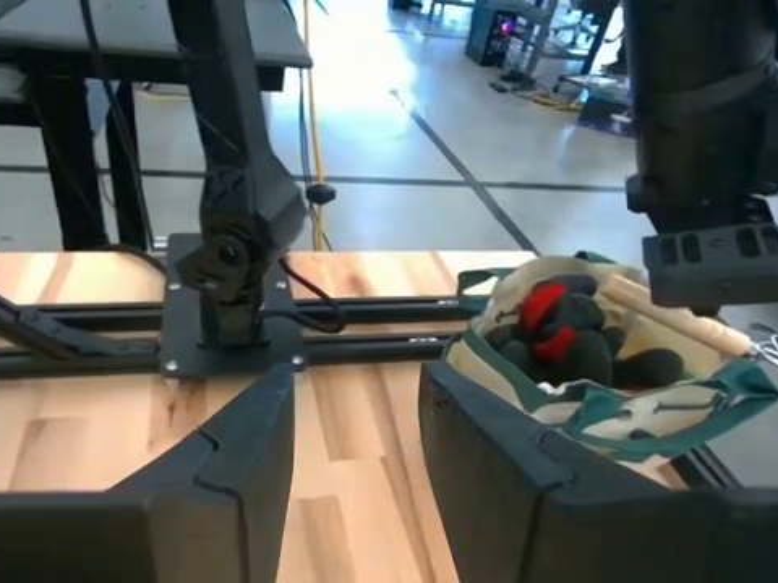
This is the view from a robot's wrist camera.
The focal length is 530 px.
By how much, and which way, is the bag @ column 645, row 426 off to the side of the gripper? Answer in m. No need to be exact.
0.19 meters to the right
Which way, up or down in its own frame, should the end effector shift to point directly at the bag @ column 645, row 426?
Down
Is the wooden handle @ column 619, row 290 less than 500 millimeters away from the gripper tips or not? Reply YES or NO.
YES
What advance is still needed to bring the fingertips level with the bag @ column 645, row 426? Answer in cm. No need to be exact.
Approximately 18 centimeters
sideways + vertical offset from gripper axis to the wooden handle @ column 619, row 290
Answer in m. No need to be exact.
0.23 meters to the right, then 0.09 meters down
